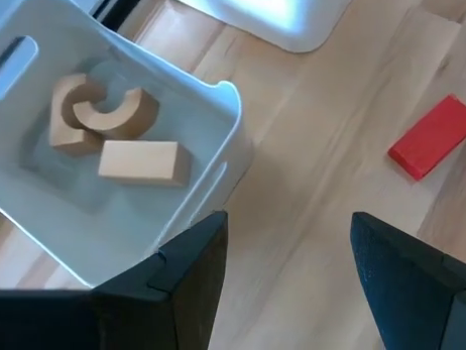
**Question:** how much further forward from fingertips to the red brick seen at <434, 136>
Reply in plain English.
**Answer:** Roughly 0.132 m.

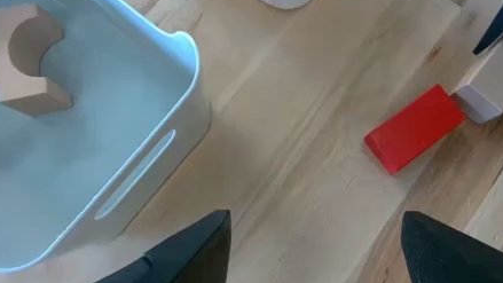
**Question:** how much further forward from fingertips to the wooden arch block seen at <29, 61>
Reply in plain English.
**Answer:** Roughly 0.157 m.

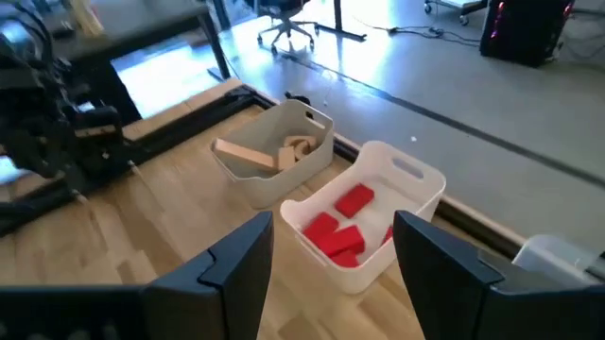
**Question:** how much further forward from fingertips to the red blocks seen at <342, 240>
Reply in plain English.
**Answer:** Roughly 0.266 m.

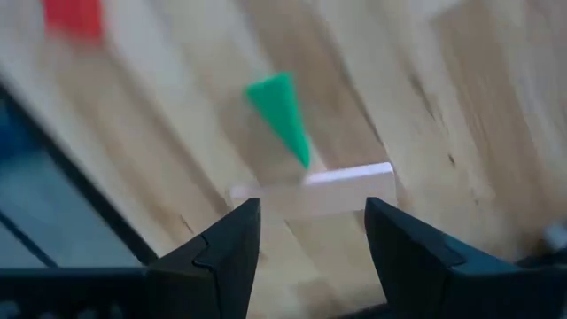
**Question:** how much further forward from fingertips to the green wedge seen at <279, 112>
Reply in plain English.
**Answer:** Roughly 0.087 m.

